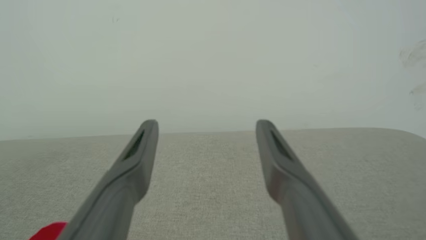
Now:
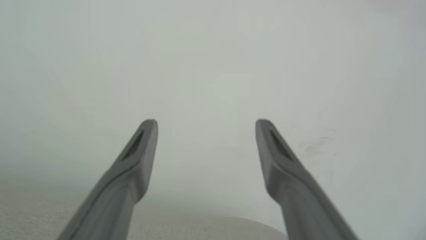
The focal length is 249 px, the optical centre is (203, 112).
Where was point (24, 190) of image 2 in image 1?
[185, 135]
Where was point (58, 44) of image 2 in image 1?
[172, 30]
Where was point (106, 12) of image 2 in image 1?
out of view
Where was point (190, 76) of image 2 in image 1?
[282, 21]
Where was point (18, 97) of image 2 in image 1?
[151, 82]
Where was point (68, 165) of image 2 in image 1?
[197, 128]
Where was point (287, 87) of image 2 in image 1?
[378, 2]
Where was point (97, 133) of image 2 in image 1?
[215, 95]
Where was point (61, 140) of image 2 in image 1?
[188, 109]
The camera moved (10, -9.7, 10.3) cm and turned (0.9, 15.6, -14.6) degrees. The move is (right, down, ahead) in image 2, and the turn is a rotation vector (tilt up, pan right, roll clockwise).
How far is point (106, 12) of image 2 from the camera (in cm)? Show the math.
Same point in image 1: out of view, so can't triangulate
Depth: about 48.2 cm
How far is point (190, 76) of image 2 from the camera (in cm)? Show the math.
Same point in image 1: (282, 21)
Lens distortion: small
With the camera's turn undone = (282, 21) rotated by (-0.9, -15.6, 14.6) degrees = (231, 44)
Parallax in x = 231 - 190 = 41 px
Pixels from centre = 231 - 203 = 28 px
Depth = (focal length * move right - pixels from centre * move ahead) / parallax = (249 * 10 - 28 * 10.3) / 41 = (2490 - 288.4) / 41 = 2201.6 / 41 = 53.7 cm
